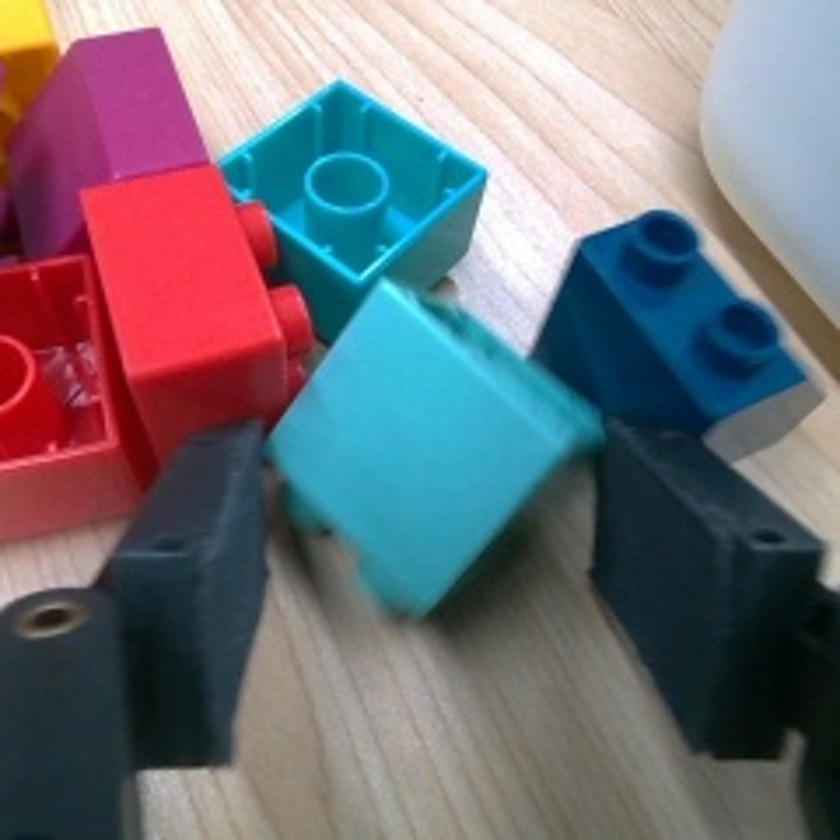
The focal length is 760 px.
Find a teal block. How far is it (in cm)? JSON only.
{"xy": [428, 428], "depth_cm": 8.6}
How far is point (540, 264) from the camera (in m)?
0.140
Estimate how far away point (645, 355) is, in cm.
8.8
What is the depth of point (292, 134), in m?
0.125
